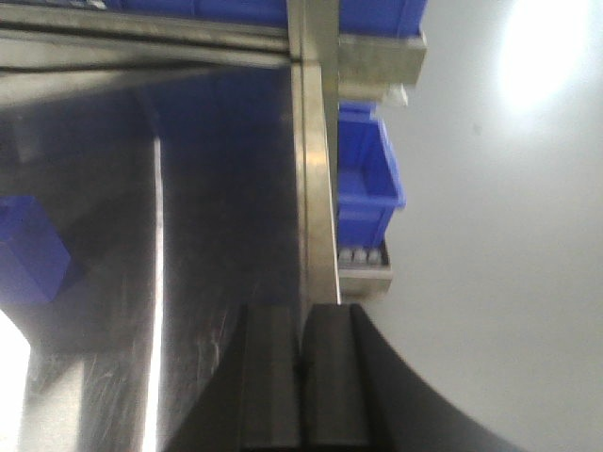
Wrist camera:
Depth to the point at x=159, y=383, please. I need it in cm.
29.2 centimeters.
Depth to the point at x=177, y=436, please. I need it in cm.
7.4 centimeters.
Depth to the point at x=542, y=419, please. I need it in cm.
99.7 centimeters.
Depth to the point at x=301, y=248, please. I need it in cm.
37.1 centimeters.
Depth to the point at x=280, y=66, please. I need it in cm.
60.7 centimeters.
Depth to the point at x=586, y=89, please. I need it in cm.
184.5 centimeters.
